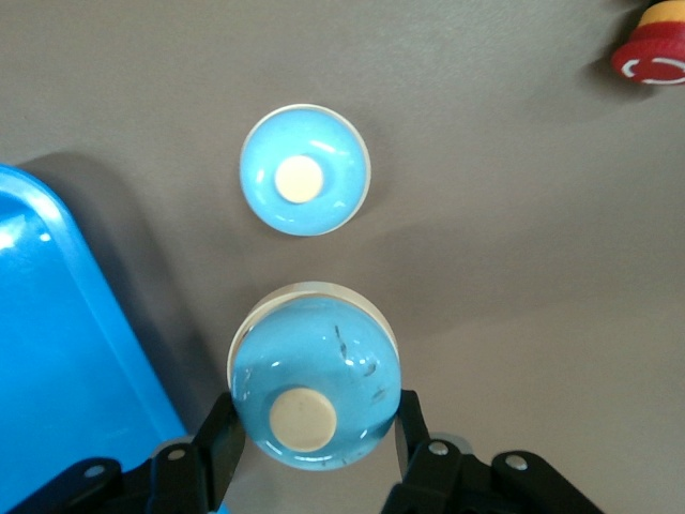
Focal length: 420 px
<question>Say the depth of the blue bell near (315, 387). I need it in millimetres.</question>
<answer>about 118 millimetres</answer>
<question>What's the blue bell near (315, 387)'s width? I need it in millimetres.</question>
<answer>about 54 millimetres</answer>
